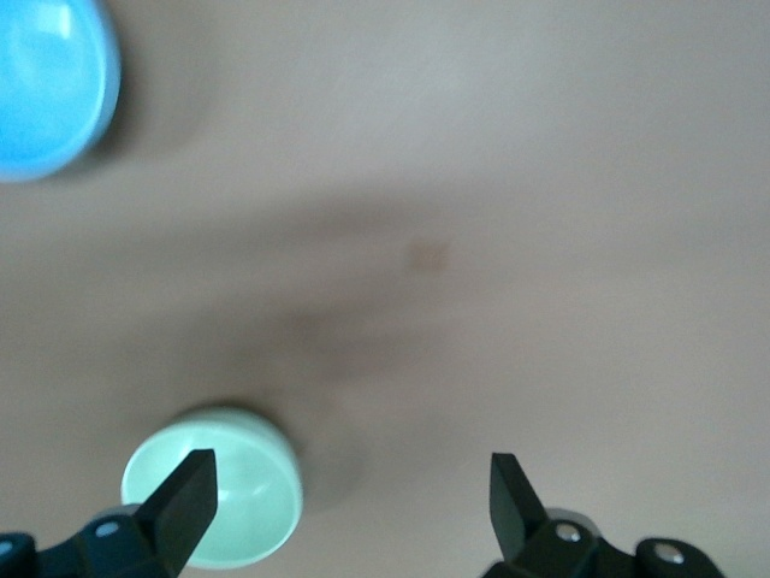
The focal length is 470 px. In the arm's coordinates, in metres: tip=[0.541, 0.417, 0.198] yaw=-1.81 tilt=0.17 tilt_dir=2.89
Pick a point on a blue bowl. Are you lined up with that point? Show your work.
Blue bowl: at (60, 54)
Spot straight below the gripper: (371, 294)
Error right in the picture ≈ -0.195 m
Error up in the picture ≈ 0.165 m
Picture right, in the arm's axes = (cos(yaw), sin(yaw)) = (cos(-1.81), sin(-1.81)) = (-0.237, -0.972)
Picture up, in the arm's axes = (-sin(yaw), cos(yaw)) = (0.972, -0.237)
Move = error right × picture right + error up × picture up = -0.195 × (-0.237, -0.972) + 0.165 × (0.972, -0.237) = (0.207, 0.150) m
New position = tip + move = (0.541, 0.417) + (0.207, 0.150) = (0.748, 0.567) m
Length of the move = √(0.207² + 0.150²) = 0.256 m
Lined up (within 0.02 m)? 0.256 ≥ 0.02, so no
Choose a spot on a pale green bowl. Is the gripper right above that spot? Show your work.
Pale green bowl: at (258, 469)
Spot straight below the gripper: (371, 294)
Error right in the picture ≈ -0.094 m
Error up in the picture ≈ -0.142 m
Picture right, in the arm's axes = (cos(yaw), sin(yaw)) = (cos(-1.81), sin(-1.81)) = (-0.237, -0.972)
Picture up, in the arm's axes = (-sin(yaw), cos(yaw)) = (0.972, -0.237)
Move = error right × picture right + error up × picture up = -0.094 × (-0.237, -0.972) + (-0.142) × (0.972, -0.237) = (-0.116, 0.125) m
New position = tip + move = (0.541, 0.417) + (-0.116, 0.125) = (0.425, 0.542) m
Length of the move = √((-0.116)² + 0.125²) = 0.171 m
Lined up (within 0.02 m)? 0.171 ≥ 0.02, so no
